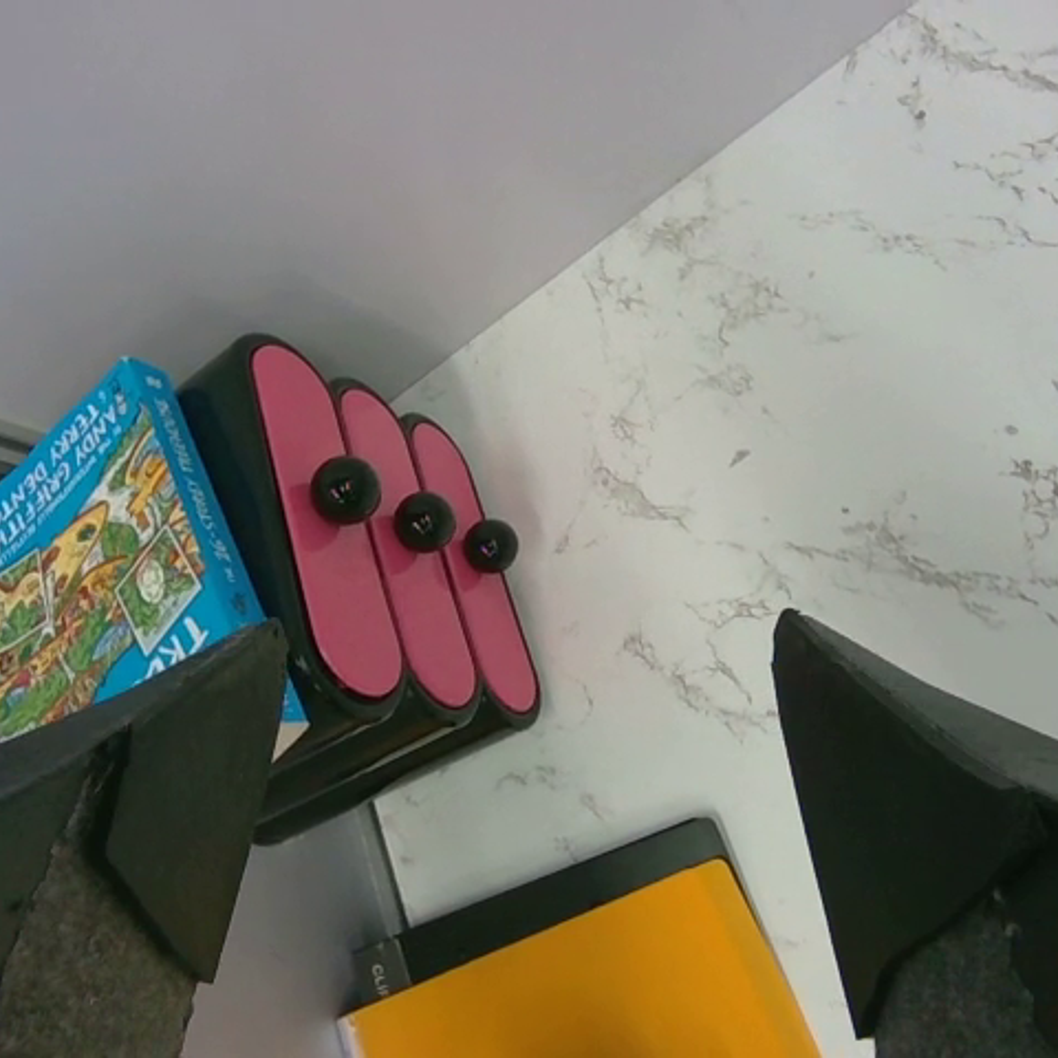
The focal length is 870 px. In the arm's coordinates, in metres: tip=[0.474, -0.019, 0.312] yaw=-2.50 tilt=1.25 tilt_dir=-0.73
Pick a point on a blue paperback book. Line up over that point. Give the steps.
Blue paperback book: at (98, 571)
Where the gripper would land: (875, 744)
Error right in the picture: about -0.259 m
Error up in the picture: about 0.069 m
Picture right, in the arm's axes = (cos(yaw), sin(yaw)) = (cos(-2.50), sin(-2.50)) = (-0.801, -0.598)
Picture up, in the arm's axes = (-sin(yaw), cos(yaw)) = (0.598, -0.801)
Move = error right * picture right + error up * picture up = -0.259 * (-0.801, -0.598) + 0.069 * (0.598, -0.801) = (0.249, 0.100) m
New position = tip + move = (0.474, -0.019) + (0.249, 0.100) = (0.723, 0.081) m
Length of the move = sqrt(0.249^2 + 0.100^2) = 0.268 m
Lined up before moving (within 0.02 m)? 0.268 >= 0.02, so no
